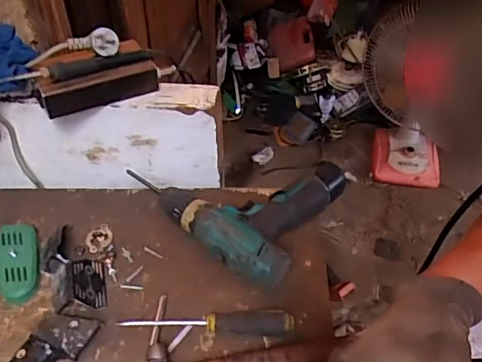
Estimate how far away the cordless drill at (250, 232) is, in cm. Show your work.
Edge pixels: (128, 174), (340, 167)
True span across the view ≈ 28.2 cm
Span in pixels = sqrt((340 - 128)^2 + (174 - 167)^2) = 212 px
Focal length ≈ 490 px
Distance from the camera = focal length * true span / span in pixels = 490 * 28.2 / 212 = 65.2 cm
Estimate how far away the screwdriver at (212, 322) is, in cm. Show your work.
Edge pixels: (117, 323), (296, 323)
True span across the view ≈ 19.9 cm
Span in pixels = 296 - 117 = 179 px
Distance from the camera = focal length * true span / span in pixels = 490 * 19.9 / 179 = 54.5 cm
